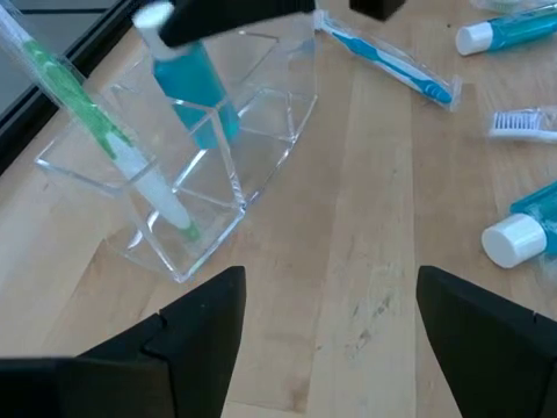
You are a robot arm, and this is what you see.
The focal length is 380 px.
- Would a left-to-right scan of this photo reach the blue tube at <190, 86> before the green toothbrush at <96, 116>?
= no
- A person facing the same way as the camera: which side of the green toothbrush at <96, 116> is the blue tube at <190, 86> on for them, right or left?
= right
